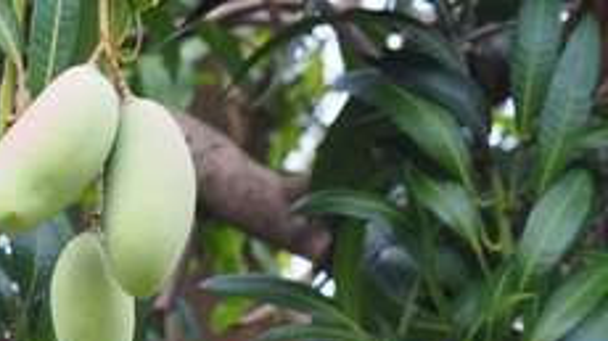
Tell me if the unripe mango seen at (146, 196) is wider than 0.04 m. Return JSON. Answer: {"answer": true}
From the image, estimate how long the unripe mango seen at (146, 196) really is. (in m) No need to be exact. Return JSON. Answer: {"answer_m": 0.1}
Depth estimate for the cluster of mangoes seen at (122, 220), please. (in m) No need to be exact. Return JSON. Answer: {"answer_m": 1.5}
